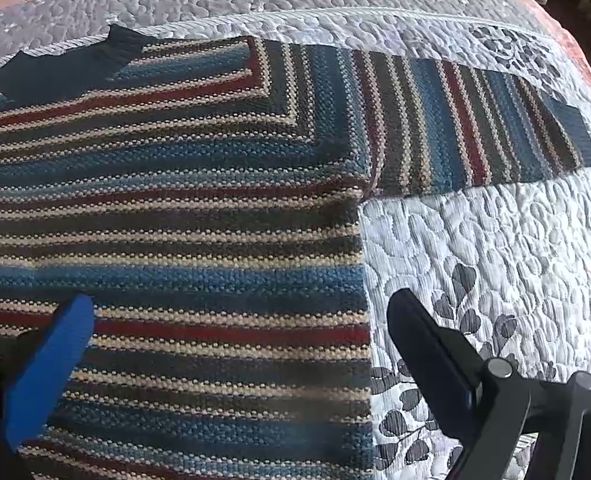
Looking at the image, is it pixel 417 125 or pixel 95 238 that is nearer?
pixel 95 238

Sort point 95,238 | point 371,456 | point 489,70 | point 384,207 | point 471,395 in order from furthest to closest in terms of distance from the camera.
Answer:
point 489,70 > point 384,207 > point 95,238 > point 371,456 > point 471,395

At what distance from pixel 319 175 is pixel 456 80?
210 mm

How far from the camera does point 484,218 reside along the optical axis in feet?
0.941

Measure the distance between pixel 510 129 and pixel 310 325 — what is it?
0.289 metres

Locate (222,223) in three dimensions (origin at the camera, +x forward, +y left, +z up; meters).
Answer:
(0.252, 0.052, 0.012)

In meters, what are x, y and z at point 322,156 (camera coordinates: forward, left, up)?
(0.270, -0.021, 0.064)

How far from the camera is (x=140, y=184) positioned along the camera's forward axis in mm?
255

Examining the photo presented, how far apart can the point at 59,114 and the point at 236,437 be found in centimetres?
31.1

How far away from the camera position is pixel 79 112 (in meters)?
0.268

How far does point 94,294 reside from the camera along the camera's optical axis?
225 millimetres

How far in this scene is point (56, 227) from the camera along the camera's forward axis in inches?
9.25

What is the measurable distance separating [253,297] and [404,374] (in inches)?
4.87

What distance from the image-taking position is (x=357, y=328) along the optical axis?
232 millimetres

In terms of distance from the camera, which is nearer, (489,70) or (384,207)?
(384,207)

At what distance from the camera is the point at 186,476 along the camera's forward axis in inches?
7.52

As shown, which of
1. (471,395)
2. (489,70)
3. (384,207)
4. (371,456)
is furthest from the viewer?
(489,70)

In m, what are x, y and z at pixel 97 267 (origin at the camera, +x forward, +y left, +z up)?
(0.231, 0.142, -0.023)

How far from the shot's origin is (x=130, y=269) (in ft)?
0.768

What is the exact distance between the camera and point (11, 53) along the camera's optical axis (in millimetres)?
293

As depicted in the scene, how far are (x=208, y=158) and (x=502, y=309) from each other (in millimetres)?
272

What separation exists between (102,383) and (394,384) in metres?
0.200
